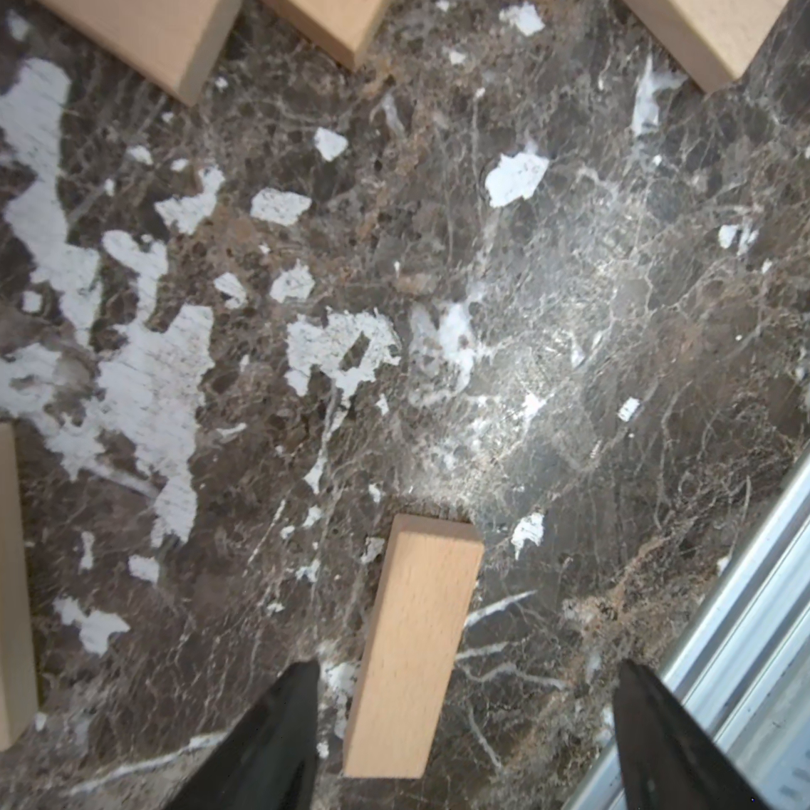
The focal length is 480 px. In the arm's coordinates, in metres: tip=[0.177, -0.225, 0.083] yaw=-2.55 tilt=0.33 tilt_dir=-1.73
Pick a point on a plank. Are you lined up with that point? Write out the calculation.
Plank: pixel (163, 30)
Spot straight below the gripper: (426, 544)
Error right in the image ≈ -0.056 m
Error up in the image ≈ 0.126 m
Image right, in the arm's axes = (cos(yaw), sin(yaw)) = (cos(-2.55), sin(-2.55)) = (-0.830, -0.558)
Image up, in the arm's axes = (-sin(yaw), cos(yaw)) = (0.558, -0.830)
Move = error right × image right + error up × image up = -0.056 × (-0.830, -0.558) + 0.126 × (0.558, -0.830) = (0.117, -0.073) m
New position = tip + move = (0.177, -0.225) + (0.117, -0.073) = (0.294, -0.298) m
Distance to move = √(0.117² + (-0.073)²) = 0.138 m
Lined up (within 0.02 m)? 0.138 ≥ 0.02, so no
